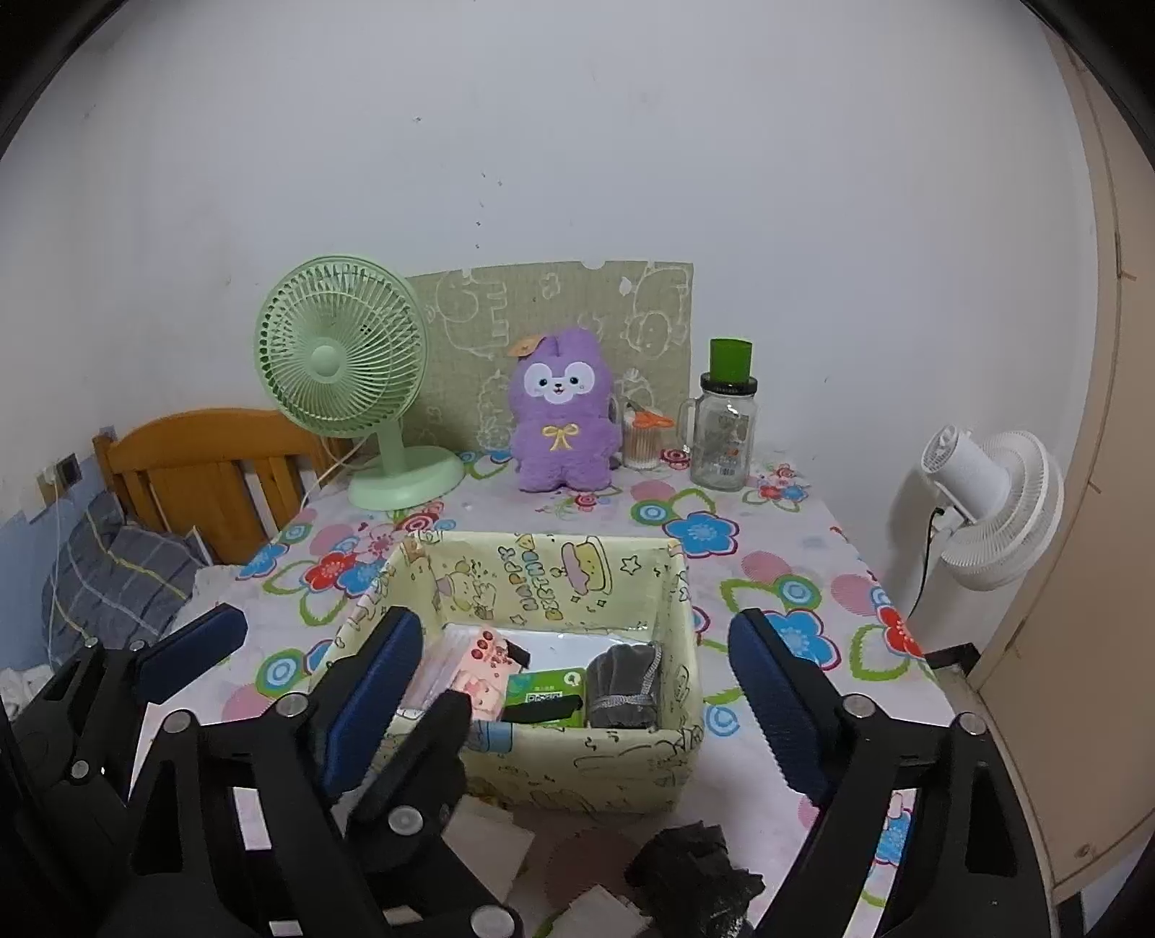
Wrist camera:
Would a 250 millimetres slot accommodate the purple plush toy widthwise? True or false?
true
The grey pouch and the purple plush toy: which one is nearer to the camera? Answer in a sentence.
Between the grey pouch and the purple plush toy, the one closer to the camera is the grey pouch.
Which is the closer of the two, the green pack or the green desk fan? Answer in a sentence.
Between the green pack and the green desk fan, the lens is nearest to the green pack.
